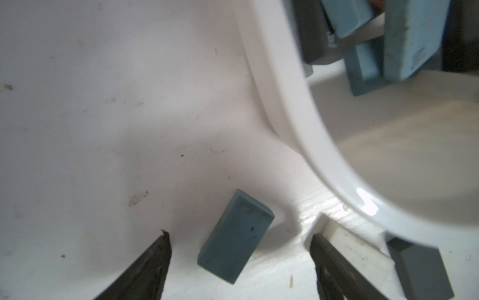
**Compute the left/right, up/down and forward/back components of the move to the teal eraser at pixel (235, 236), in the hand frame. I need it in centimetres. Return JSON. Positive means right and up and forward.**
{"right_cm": -0.2, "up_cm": 0.5, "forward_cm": 0.0}

